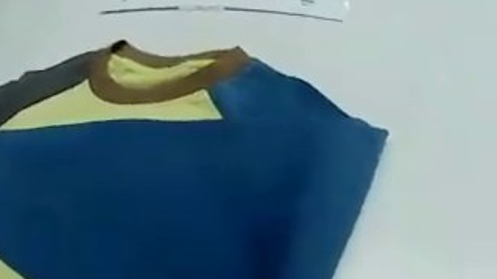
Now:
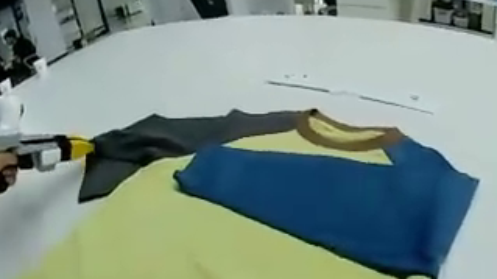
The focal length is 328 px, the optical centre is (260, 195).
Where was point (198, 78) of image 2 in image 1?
[24, 28]
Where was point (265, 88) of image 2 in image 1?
[98, 21]
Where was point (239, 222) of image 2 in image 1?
out of view
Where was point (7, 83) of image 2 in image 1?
out of view
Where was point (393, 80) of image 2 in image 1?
out of view
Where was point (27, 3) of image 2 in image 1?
out of view
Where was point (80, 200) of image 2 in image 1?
out of view
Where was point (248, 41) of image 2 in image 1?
out of view
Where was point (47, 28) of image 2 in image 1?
out of view
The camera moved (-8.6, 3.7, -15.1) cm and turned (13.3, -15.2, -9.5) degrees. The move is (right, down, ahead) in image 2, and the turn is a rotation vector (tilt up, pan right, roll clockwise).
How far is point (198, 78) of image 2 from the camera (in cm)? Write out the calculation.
In image 1: (24, 28)
Lens distortion: too large to triangulate
Depth by eye ≈ 65.3 cm
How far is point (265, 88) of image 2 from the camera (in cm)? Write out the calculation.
In image 1: (98, 21)
Lens distortion: too large to triangulate
Depth by eye ≈ 55.0 cm
